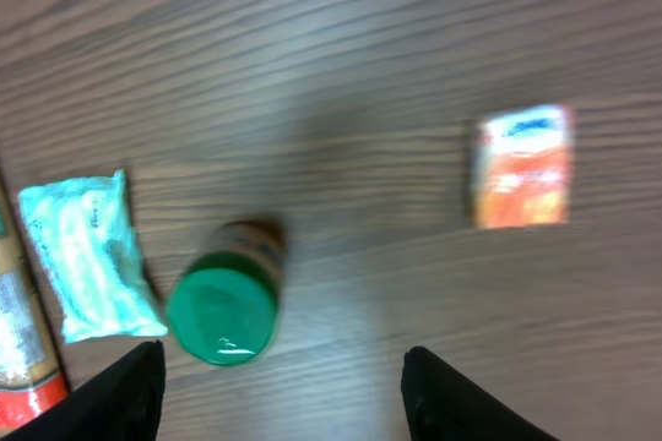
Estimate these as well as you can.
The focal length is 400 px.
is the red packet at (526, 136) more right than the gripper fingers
yes
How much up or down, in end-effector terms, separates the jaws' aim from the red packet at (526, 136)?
up: 1.6 centimetres
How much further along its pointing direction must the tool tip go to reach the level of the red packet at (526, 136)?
about 17.0 centimetres
